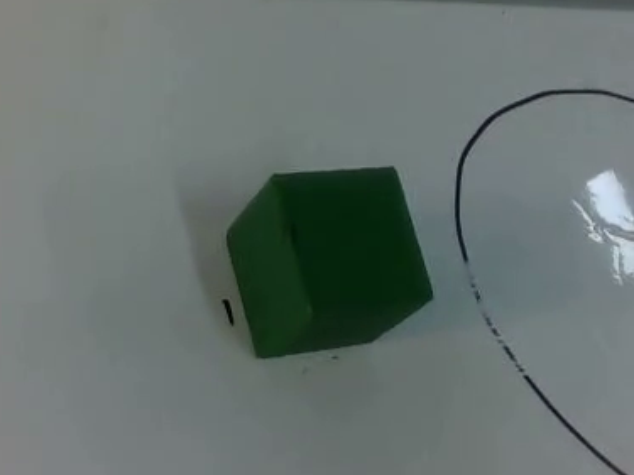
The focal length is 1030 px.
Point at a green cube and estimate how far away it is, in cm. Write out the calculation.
Location: (325, 254)
Edge pixels: (238, 280), (414, 234)
Size in pixels = √((414 - 238)² + (280 - 234)²) = 182 px
Real size ≈ 6.6 cm
Depth = focal length × real size / size in pixels = 1030 × 6.6 / 182 = 37.4 cm
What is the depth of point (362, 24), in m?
0.456
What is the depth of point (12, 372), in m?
0.342
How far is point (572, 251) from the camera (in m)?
0.458
